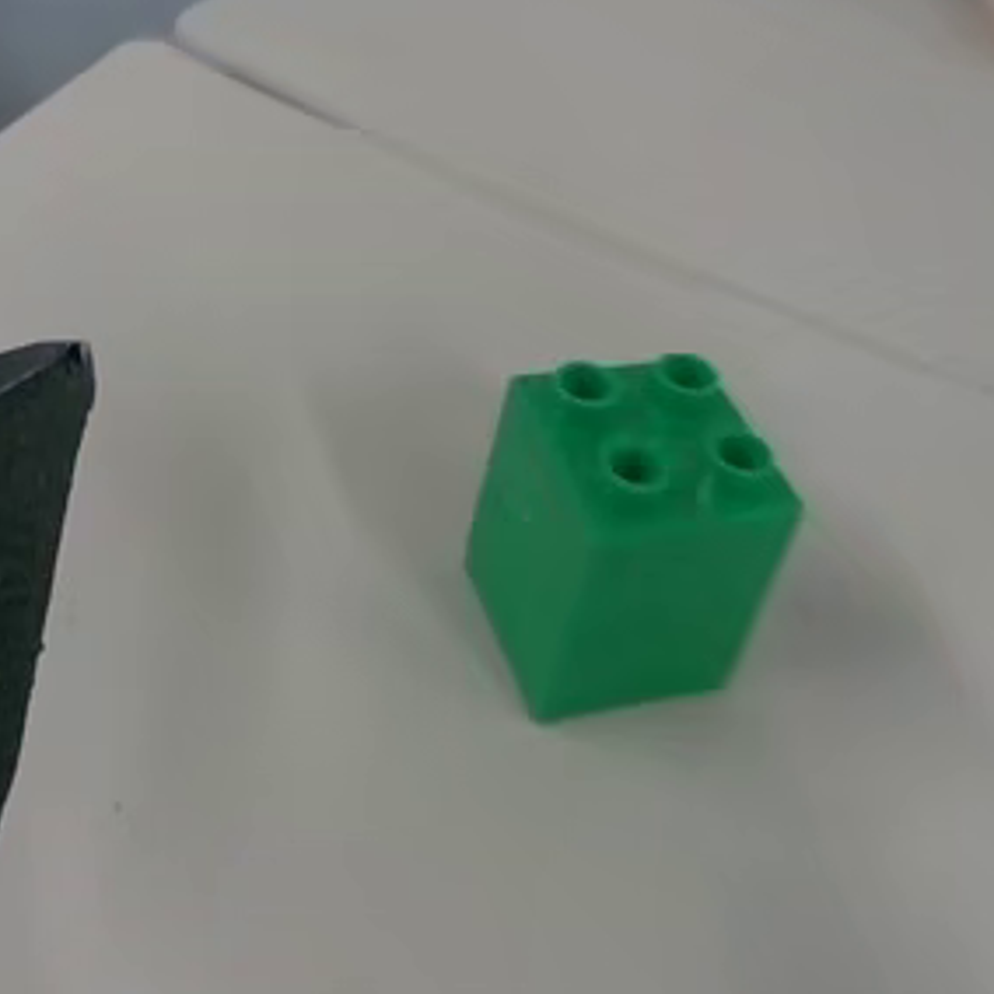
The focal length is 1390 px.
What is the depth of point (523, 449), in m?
0.191
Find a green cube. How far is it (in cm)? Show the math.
Location: (635, 526)
Edges: (603, 366), (664, 696)
Apparent span = sqrt((664 - 603)^2 + (696 - 366)^2) = 336 px
True span ≈ 4.6 cm
Distance from the camera = focal length * true span / apparent span = 1390 * 4.6 / 336 = 19.0 cm
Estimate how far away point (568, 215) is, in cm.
29.1
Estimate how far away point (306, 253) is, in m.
0.267
